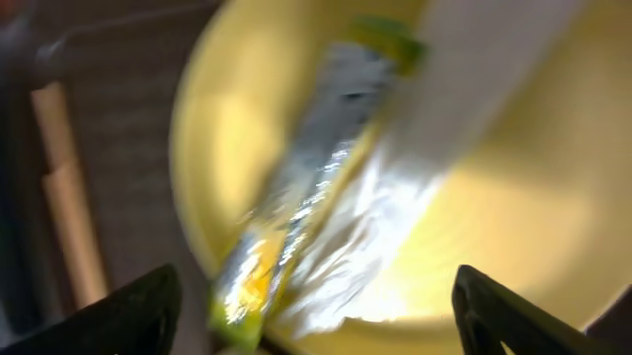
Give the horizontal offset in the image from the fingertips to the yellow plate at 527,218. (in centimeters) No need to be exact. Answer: Right by 9 centimeters.
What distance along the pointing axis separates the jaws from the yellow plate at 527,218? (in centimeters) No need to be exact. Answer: 4 centimeters.
